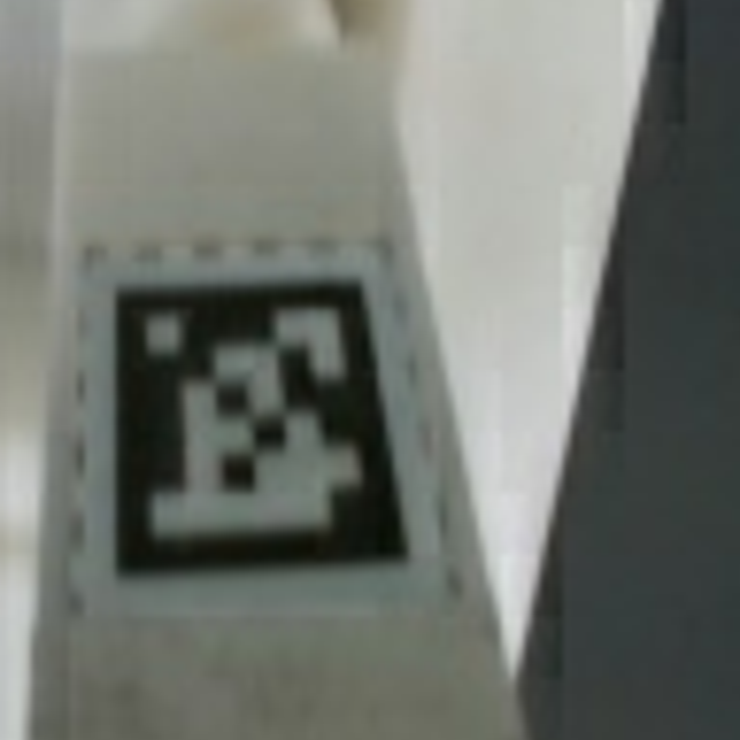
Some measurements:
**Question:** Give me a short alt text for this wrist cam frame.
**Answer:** Blurry close-up of a black-and-white fiducial marker

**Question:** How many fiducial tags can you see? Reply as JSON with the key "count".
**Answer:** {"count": 1}

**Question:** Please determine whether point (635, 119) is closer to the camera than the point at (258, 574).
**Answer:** Nope

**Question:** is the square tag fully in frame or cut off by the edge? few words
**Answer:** fully in frame

